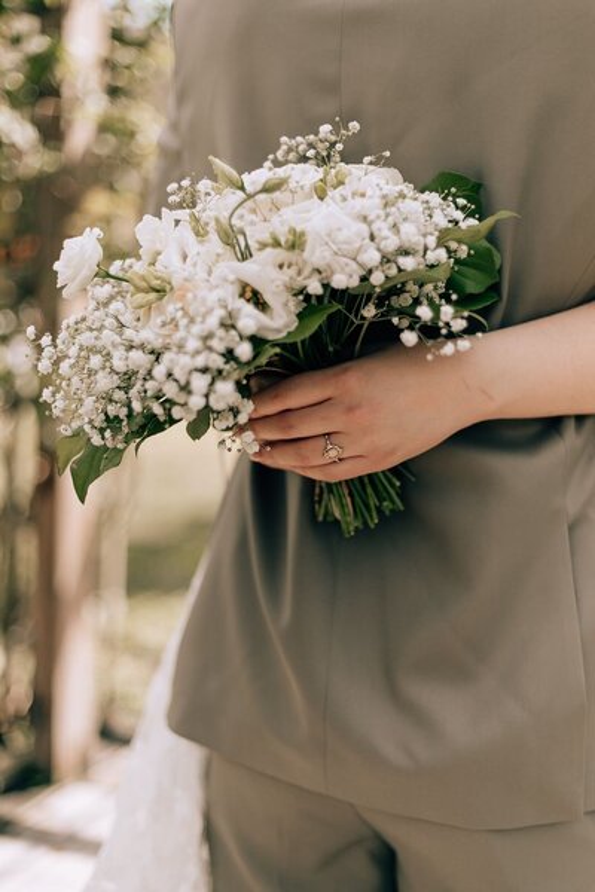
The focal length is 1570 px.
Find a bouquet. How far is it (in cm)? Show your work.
Position in the image: (265, 301)
Edge pixels: (42, 394), (506, 211)
Apparent span = sqrt((506 - 42)**2 + (394 - 211)**2) = 499 px
Real span ~ 33.0 cm
Depth = focal length * real span / apparent span = 1570 * 33.0 / 499 = 103.8 cm
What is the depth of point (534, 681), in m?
1.119
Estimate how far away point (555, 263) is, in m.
1.125
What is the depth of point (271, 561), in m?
1.252
